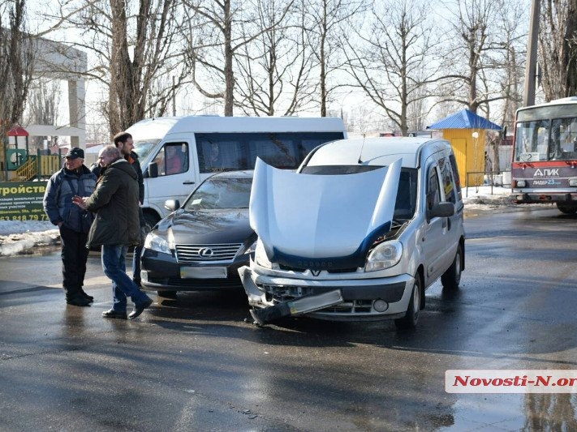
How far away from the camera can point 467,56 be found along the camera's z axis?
134 ft

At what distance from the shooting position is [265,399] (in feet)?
18.5

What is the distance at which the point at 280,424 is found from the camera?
5110 millimetres

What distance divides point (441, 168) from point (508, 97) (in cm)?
3263

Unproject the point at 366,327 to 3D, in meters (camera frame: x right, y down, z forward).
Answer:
(0.77, 1.11, 8.02)

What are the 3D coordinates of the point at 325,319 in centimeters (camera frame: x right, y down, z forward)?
(35, 96, 752)

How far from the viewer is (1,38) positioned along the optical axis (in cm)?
2120

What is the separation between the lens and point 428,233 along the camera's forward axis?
27.2 feet

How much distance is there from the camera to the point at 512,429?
5.00 metres

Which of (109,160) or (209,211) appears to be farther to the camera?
(209,211)

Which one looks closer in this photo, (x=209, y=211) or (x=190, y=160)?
(x=209, y=211)

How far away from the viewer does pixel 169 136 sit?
619 inches

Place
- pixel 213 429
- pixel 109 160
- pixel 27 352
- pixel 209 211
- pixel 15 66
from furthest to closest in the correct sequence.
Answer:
pixel 15 66 > pixel 209 211 > pixel 109 160 > pixel 27 352 > pixel 213 429

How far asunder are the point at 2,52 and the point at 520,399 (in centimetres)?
1891

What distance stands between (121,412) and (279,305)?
7.69 feet

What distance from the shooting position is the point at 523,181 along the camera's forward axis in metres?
21.5

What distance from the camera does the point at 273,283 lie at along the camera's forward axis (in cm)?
754

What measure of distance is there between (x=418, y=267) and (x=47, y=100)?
69.9m

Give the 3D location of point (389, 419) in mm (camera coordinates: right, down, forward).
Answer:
(648, 1300, 5173)

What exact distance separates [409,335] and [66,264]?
4.17m

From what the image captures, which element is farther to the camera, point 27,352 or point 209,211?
point 209,211

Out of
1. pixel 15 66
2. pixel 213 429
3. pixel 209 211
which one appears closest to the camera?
pixel 213 429

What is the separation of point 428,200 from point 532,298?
2015 millimetres
